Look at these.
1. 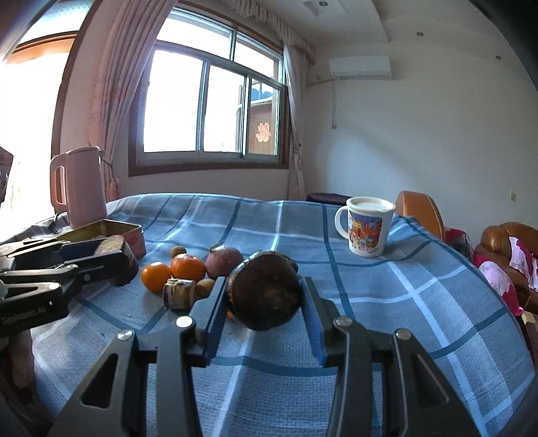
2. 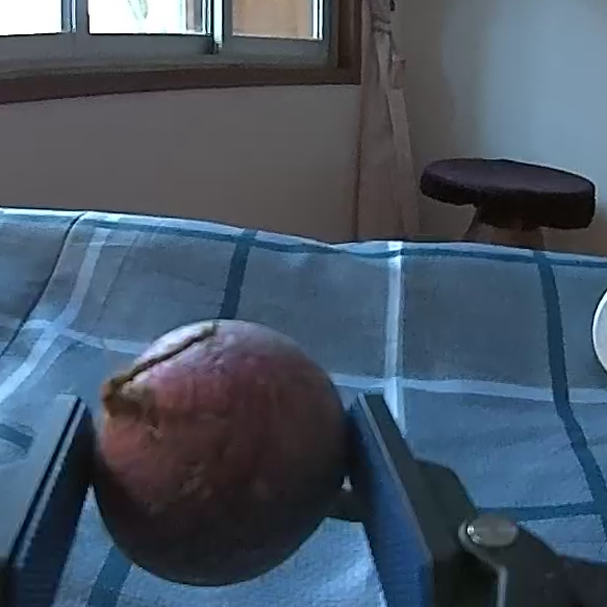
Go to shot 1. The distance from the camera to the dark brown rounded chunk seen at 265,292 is 10.0 centimeters.
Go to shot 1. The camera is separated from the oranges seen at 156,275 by 22.0 centimeters.
